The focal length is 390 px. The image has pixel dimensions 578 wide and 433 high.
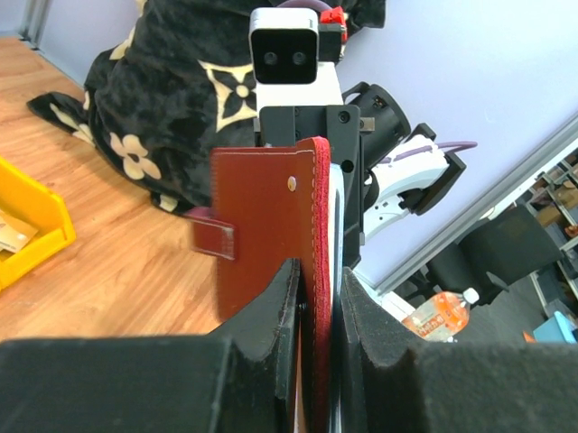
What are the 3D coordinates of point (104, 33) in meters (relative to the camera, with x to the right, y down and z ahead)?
(-0.401, -0.399, 0.887)

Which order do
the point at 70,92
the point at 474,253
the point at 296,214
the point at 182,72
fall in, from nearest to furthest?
the point at 296,214 → the point at 182,72 → the point at 70,92 → the point at 474,253

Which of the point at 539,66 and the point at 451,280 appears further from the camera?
the point at 451,280

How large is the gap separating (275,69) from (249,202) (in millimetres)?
129

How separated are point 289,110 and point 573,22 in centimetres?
68.6

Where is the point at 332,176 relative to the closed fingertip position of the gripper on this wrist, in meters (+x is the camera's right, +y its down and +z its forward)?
(0.001, -0.032, -0.031)

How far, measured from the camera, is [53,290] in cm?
55.0

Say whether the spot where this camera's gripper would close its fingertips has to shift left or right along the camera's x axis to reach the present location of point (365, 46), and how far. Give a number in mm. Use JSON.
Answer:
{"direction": "right", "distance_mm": 136}

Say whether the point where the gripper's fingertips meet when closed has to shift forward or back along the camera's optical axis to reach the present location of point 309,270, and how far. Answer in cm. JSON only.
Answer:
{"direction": "back", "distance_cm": 3.0}

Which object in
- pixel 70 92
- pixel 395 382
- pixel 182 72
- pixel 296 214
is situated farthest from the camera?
pixel 70 92

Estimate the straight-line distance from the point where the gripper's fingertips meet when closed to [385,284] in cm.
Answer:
88.0

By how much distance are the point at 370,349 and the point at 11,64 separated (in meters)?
0.977

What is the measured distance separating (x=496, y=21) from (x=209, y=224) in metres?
0.724

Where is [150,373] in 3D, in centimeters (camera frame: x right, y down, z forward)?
(-1.2, 1.3, 3.4)

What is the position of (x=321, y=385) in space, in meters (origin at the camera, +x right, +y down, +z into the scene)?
(0.009, 0.046, 0.105)

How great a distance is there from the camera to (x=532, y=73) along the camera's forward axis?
2.246 feet

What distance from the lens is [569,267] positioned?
440.5 centimetres

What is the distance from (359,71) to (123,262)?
560 mm

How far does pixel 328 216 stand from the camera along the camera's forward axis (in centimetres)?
11.4

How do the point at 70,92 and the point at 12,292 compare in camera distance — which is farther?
the point at 70,92

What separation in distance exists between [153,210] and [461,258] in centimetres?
237.5

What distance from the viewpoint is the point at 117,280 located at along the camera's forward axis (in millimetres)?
615

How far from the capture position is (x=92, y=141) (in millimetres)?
772

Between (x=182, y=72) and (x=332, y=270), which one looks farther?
(x=182, y=72)

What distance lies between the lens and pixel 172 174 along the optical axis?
723mm

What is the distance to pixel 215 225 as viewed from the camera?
0.579 ft

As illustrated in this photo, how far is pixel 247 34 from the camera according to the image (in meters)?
0.603
